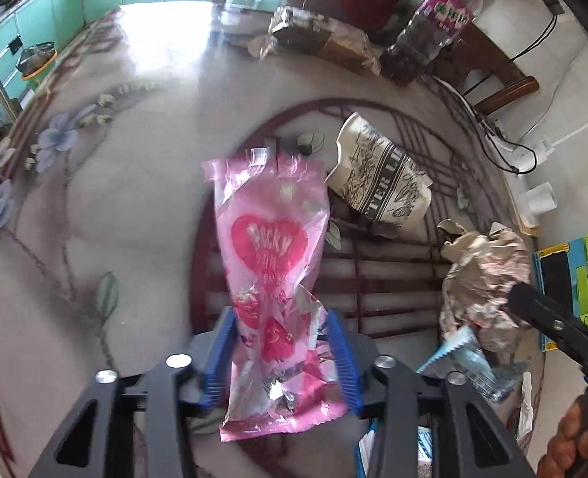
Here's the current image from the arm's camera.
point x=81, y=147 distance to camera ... 5.3 inches
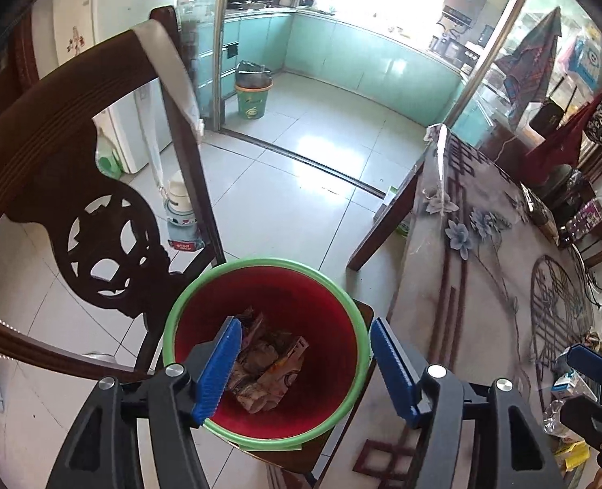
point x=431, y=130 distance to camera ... 20.4 inches
